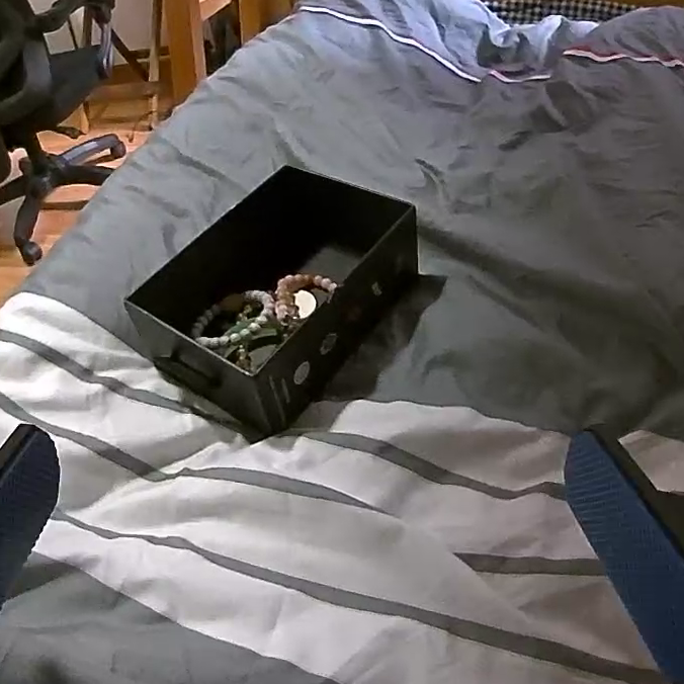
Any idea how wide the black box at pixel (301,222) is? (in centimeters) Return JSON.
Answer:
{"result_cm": 18.8}
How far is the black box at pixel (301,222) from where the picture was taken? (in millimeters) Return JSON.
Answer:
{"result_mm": 508}
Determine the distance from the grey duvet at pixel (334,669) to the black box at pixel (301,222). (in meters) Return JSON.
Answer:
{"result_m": 0.347}
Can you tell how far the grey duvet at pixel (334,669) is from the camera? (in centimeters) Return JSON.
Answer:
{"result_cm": 23.6}
